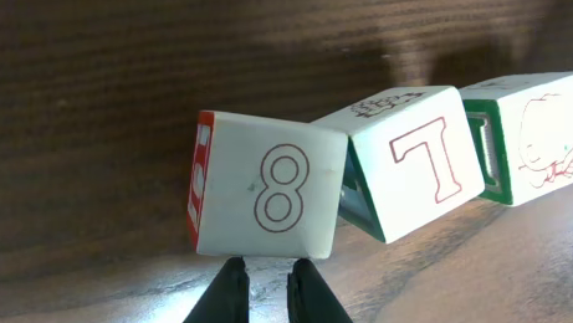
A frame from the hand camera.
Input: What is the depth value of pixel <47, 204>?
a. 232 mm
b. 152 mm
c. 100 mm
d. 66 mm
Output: c.
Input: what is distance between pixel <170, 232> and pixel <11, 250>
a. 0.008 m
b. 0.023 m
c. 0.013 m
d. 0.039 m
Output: d.
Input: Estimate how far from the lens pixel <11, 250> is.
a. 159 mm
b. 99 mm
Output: b.
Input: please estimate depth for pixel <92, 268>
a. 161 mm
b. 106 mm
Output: b.
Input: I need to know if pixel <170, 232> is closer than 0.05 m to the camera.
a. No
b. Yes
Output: a.
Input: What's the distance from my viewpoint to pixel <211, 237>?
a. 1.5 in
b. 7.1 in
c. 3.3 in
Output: c.
